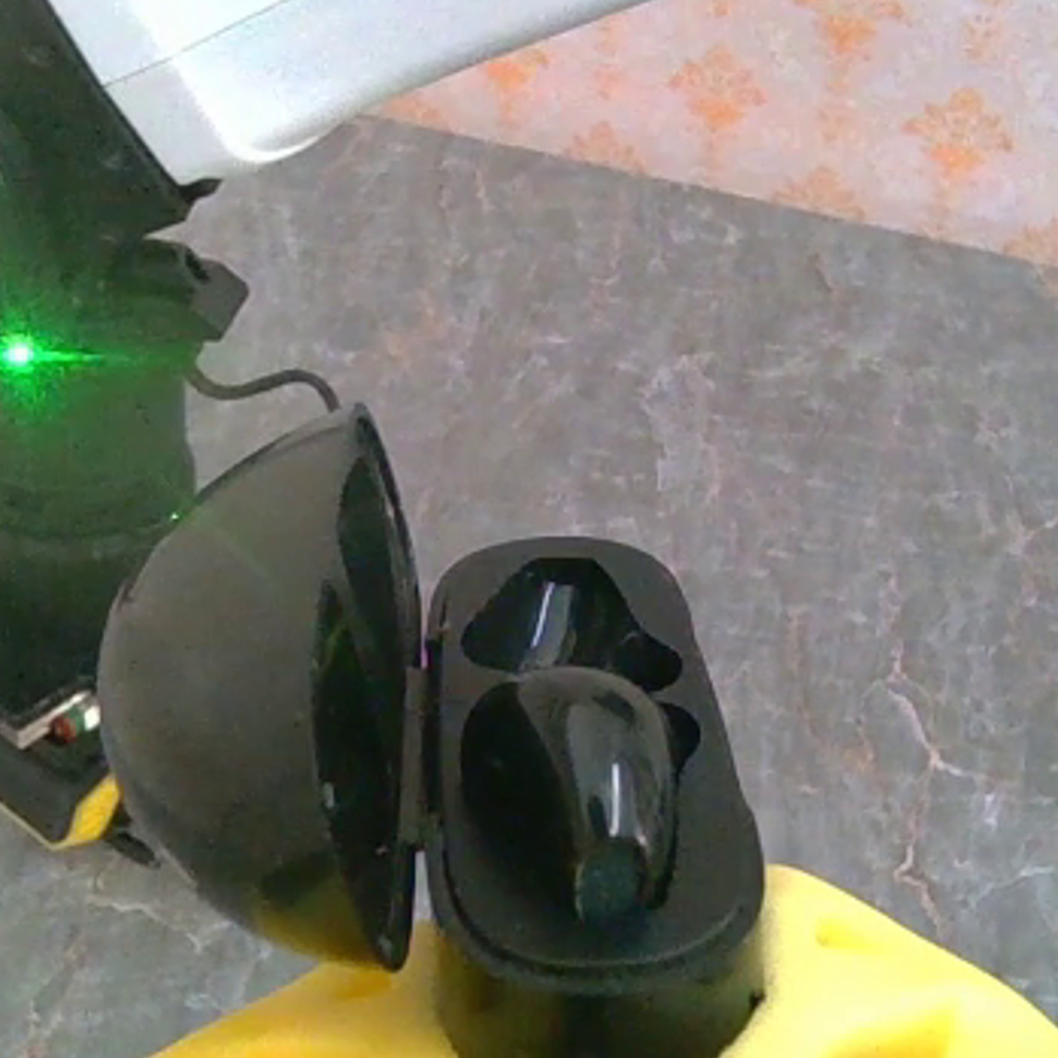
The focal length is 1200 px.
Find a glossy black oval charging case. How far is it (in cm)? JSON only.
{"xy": [304, 738], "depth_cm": 6.0}
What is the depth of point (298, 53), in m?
0.217
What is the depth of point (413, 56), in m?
0.217
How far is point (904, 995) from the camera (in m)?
0.070
